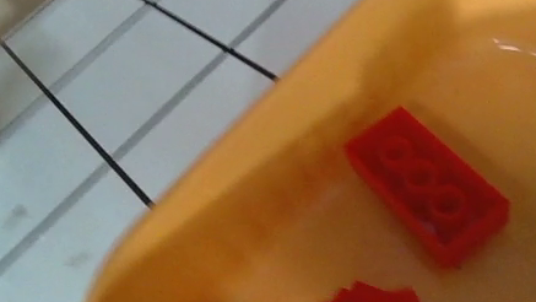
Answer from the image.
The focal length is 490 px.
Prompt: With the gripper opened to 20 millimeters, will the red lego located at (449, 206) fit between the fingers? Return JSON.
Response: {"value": false}

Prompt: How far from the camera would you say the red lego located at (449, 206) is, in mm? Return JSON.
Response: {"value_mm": 184}

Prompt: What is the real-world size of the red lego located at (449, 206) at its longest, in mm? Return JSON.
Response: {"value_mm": 65}

